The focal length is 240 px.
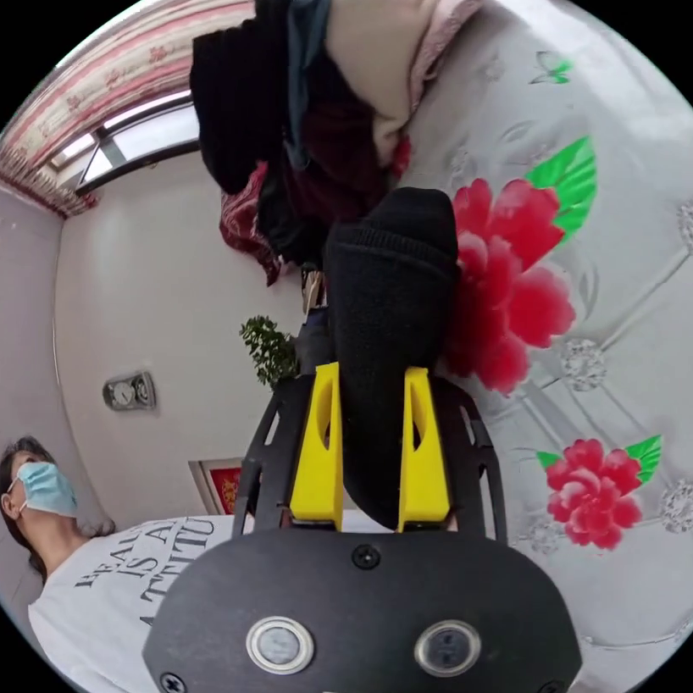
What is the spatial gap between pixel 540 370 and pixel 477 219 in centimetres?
16.0

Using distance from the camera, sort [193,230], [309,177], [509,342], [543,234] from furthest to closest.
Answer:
[193,230] → [309,177] → [509,342] → [543,234]

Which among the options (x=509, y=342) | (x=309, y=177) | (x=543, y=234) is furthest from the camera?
(x=309, y=177)

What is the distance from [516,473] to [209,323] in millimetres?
2097

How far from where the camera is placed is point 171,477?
1736 millimetres

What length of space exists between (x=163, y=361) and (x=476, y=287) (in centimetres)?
226.5

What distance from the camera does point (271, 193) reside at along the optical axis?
66.6 centimetres

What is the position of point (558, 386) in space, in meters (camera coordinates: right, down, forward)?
(0.160, 0.026, 0.133)

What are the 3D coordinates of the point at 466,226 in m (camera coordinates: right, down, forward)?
(0.127, -0.133, 0.223)

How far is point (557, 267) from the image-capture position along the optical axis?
12.9 centimetres

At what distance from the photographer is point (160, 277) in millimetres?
1657

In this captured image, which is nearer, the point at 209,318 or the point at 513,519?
the point at 513,519

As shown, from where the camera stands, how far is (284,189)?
623 mm

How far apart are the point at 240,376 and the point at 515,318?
78.84 inches

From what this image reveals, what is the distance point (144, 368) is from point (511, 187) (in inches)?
96.51

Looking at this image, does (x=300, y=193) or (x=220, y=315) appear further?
(x=220, y=315)

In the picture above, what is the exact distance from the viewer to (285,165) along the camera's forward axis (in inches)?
21.32

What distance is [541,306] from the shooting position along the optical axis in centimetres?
14.7

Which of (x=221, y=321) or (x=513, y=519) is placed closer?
(x=513, y=519)

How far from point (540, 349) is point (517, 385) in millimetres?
41

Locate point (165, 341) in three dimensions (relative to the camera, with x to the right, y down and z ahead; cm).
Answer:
(-153.5, -7.8, 170.0)

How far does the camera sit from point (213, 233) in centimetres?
174.8

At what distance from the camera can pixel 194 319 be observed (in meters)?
1.76
